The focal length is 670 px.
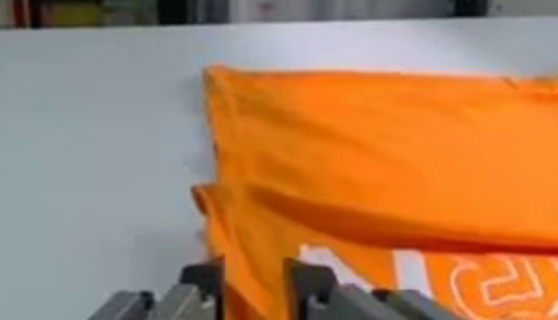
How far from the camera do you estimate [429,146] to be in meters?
0.434

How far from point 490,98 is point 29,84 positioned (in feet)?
1.143

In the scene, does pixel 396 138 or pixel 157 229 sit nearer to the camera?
pixel 157 229

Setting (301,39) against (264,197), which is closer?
(264,197)

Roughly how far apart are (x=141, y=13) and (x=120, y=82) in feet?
4.342

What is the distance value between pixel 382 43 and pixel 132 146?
30.5 cm

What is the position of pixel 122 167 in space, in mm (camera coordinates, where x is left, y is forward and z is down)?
(93, 390, 4)

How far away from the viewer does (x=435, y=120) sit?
46.9 centimetres

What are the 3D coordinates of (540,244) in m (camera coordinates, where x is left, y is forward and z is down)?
(-0.126, 0.337, 0.040)

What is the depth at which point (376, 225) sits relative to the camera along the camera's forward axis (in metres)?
0.333

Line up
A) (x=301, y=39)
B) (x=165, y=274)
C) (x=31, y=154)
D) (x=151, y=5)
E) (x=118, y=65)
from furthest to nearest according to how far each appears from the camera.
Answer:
(x=151, y=5) > (x=301, y=39) > (x=118, y=65) > (x=31, y=154) > (x=165, y=274)

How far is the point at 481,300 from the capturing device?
0.975 ft

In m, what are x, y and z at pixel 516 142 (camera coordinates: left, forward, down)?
(-0.154, 0.450, -0.012)

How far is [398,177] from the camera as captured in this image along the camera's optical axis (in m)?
0.394

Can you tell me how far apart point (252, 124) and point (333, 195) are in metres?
0.101

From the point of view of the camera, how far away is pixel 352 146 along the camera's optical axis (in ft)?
1.396

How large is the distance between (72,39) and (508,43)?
412 millimetres

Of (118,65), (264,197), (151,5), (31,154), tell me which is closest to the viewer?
(264,197)

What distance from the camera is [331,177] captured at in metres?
0.386

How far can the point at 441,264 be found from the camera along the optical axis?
1.050 feet

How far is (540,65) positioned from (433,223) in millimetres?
318

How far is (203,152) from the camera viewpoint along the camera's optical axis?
1.353ft
